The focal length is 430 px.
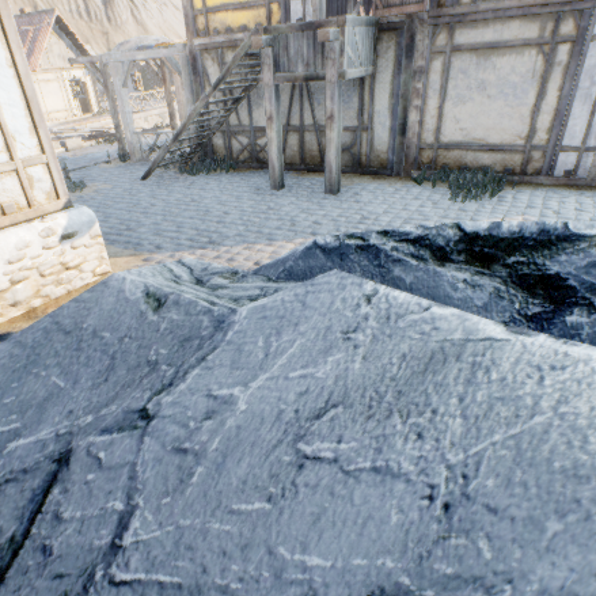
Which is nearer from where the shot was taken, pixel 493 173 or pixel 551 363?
pixel 551 363

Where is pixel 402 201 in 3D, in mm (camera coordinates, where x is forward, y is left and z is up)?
(8998, -2011, 1831)

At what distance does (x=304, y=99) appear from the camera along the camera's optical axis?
1110 centimetres

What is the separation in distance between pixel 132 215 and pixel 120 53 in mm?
7240

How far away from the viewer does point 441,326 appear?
191cm

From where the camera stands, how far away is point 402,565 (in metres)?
1.54

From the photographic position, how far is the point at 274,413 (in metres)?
1.82

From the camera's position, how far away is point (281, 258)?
10.6 ft

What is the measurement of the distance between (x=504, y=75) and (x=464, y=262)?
26.6 feet

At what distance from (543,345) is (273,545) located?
1351 millimetres

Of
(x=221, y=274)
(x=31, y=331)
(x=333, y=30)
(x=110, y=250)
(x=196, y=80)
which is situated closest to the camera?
(x=31, y=331)

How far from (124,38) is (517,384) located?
8139 cm

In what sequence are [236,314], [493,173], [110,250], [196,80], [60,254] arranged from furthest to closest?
[196,80], [493,173], [110,250], [60,254], [236,314]

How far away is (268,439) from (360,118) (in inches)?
399

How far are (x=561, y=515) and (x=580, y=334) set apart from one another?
109 centimetres

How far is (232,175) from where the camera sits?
11.9 meters

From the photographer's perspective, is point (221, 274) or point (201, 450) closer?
point (201, 450)

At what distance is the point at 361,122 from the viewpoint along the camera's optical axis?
10716mm

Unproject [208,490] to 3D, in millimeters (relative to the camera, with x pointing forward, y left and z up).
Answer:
(1726, 380, -815)

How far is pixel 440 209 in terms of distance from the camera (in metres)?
8.41

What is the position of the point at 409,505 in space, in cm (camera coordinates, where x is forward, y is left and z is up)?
(161, -42, -80)

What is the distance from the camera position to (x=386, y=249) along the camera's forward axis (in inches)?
110

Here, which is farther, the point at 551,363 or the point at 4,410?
the point at 4,410
